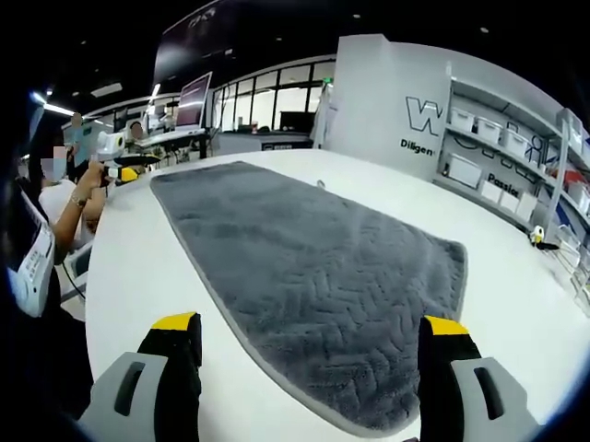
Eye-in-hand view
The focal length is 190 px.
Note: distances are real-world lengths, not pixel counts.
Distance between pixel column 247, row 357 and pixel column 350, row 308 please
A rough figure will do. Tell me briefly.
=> 101 millimeters
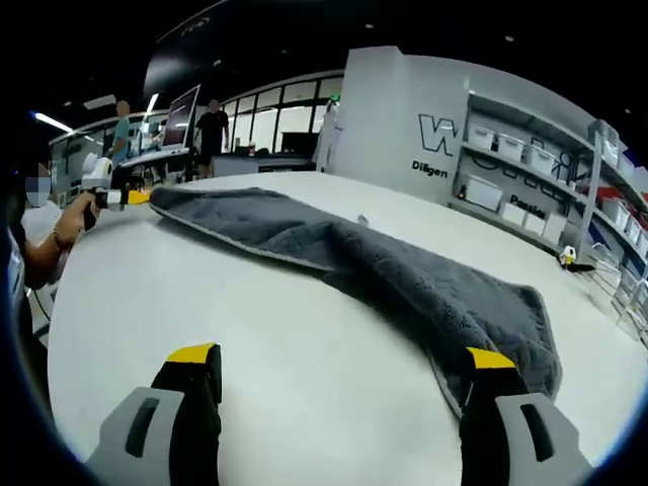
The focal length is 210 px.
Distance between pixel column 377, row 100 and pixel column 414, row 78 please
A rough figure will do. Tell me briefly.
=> 628 millimeters
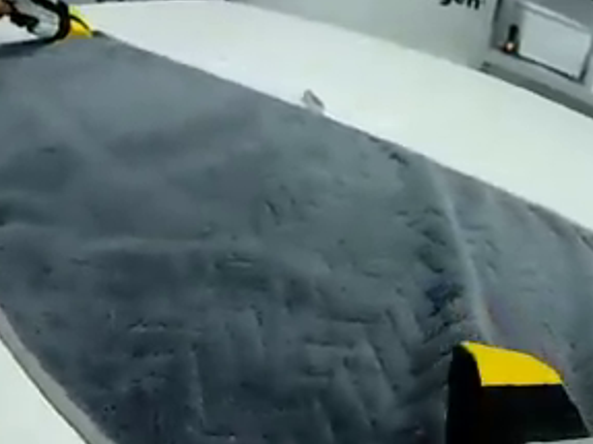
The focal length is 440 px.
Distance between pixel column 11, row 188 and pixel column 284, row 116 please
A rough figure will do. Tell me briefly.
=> 242 millimeters
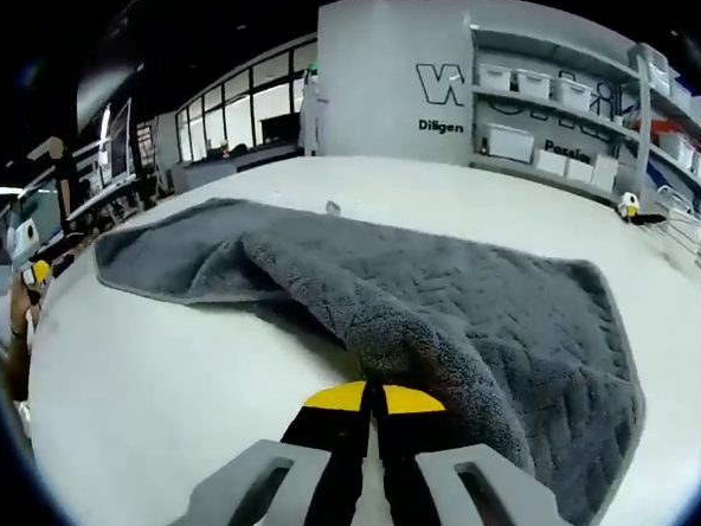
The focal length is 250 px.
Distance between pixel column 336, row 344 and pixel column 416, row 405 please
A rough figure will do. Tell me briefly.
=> 88 millimeters
